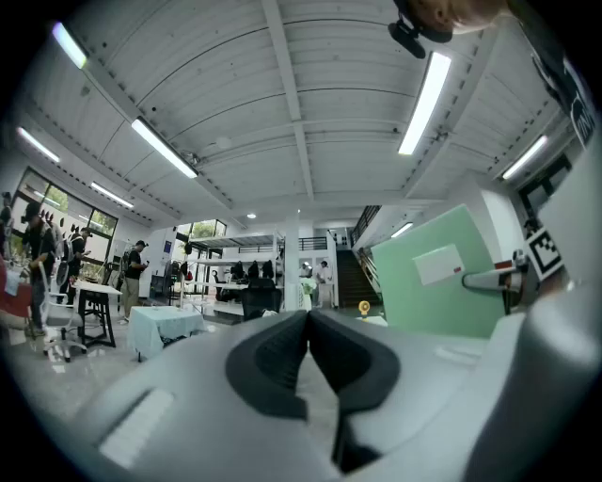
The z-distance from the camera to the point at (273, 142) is 67.9 in.
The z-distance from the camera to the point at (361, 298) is 164.6 in.
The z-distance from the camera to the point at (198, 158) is 57.1 in.
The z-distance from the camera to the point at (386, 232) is 189.7 in.
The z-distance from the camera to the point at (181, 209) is 124.1 in.
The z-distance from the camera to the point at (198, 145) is 61.4 in.
